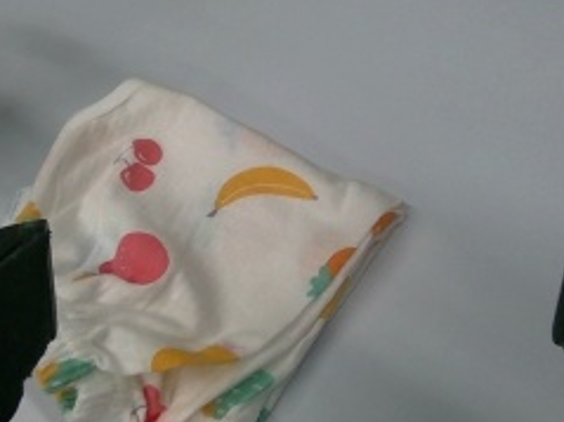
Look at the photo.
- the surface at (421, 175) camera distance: 8.7 inches.
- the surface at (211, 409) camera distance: 6.7 inches.
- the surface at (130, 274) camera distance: 7.6 inches.
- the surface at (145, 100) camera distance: 9.8 inches.
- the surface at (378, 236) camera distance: 7.8 inches.
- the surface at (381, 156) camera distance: 9.2 inches.
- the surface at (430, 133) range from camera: 9.3 inches.
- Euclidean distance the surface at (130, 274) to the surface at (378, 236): 3.8 inches.
